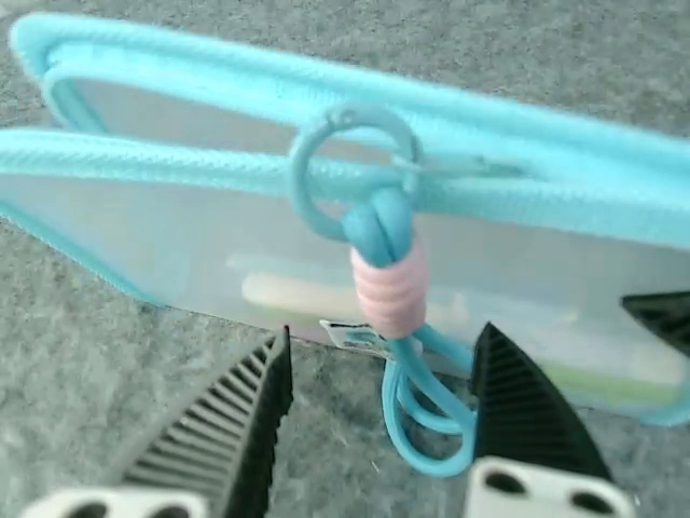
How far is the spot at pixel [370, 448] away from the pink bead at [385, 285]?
Looks like 4.3 inches.
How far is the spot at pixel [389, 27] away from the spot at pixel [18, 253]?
Looks like 9.4 inches.
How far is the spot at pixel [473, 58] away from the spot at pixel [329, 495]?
Looks like 9.2 inches.
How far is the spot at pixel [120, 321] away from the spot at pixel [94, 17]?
Looks like 9.0 inches.
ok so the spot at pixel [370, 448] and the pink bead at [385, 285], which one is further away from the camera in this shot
That would be the spot at pixel [370, 448].
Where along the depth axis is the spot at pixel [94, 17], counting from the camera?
12.8 inches or so.
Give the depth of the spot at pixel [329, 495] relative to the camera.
The spot at pixel [329, 495] sits about 6.9 inches away.
